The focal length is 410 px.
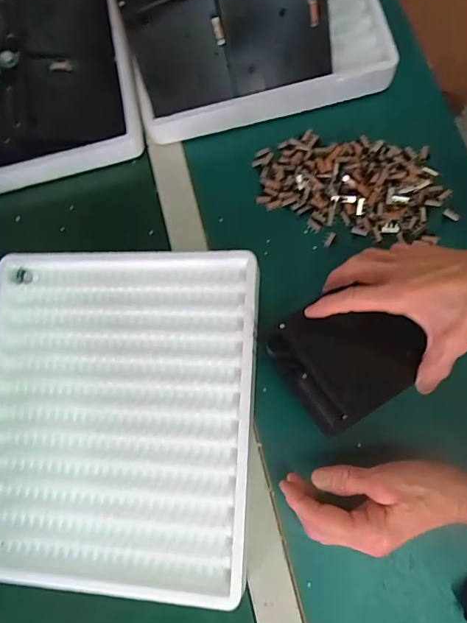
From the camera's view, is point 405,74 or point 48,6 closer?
point 405,74

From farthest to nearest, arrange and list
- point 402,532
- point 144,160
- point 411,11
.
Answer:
point 411,11
point 144,160
point 402,532

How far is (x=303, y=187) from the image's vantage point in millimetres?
463

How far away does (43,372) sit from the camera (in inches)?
17.12

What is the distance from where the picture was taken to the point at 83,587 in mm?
350

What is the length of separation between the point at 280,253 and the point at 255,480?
0.24 m

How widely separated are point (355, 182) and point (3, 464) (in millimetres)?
468

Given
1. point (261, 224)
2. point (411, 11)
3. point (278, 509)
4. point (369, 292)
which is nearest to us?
point (369, 292)

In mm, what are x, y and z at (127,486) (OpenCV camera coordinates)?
(-102, 168, 385)

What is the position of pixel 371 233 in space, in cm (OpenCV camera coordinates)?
(14.5, -8.2, 44.5)

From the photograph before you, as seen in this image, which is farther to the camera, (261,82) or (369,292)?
(261,82)

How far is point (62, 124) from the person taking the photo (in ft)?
1.58

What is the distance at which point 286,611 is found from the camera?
1.154 ft

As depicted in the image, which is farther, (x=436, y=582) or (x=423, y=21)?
(x=423, y=21)

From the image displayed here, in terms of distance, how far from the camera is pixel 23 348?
444mm

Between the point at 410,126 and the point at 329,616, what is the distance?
0.52m

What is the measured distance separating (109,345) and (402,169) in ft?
1.19

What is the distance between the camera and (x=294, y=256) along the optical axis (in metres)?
0.46

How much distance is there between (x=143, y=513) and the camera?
1.224ft

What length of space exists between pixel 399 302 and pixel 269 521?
0.764 feet

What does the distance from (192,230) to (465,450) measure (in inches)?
14.32

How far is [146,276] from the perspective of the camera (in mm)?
441

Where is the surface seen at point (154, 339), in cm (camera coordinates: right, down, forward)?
(-8.1, 2.9, 42.2)
